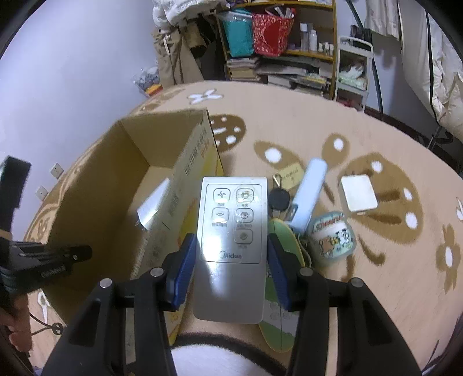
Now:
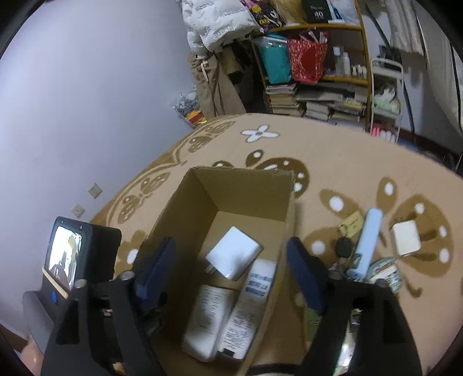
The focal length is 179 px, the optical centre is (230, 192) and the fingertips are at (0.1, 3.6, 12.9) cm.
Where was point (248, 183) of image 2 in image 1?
[168, 128]
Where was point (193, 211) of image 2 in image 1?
[120, 164]
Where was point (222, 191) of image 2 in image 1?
[149, 141]
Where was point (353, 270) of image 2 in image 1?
[288, 223]
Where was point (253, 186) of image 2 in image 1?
[171, 132]
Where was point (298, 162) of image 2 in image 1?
[236, 118]
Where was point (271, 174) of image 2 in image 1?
[186, 114]
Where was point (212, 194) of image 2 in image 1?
[140, 146]
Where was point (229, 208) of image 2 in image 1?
[160, 161]
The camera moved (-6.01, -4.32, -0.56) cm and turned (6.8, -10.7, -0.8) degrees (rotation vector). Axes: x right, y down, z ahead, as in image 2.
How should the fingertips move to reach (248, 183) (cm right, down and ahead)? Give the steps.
Match in image 1: (168, 128)
Lens distortion: too large to triangulate
Depth by eye: about 22.6 cm
Right of the camera = (x - centre x) * depth / focal length = (248 - 230) * 22.6 / 179 = 2.3 cm
Down from the camera = (y - centre y) * depth / focal length = (183 - 192) * 22.6 / 179 = -1.1 cm
From the fingertips = (right, down, depth) - fingertips = (2.3, -1.1, 22.6) - (0.1, 3.6, 12.9) = (2.2, -4.7, 9.7) cm
Between the fingers? no
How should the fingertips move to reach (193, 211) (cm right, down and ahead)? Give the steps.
Match in image 1: (120, 164)
Lens distortion: too large to triangulate
Depth by eye: about 25.4 cm
Right of the camera = (x - centre x) * depth / focal length = (193 - 230) * 25.4 / 179 = -5.3 cm
Down from the camera = (y - centre y) * depth / focal length = (211 - 192) * 25.4 / 179 = 2.7 cm
From the fingertips = (right, down, depth) - fingertips = (-5.3, 2.7, 25.4) - (0.1, 3.6, 12.9) = (-5.4, -0.9, 12.5) cm
Between the fingers? no
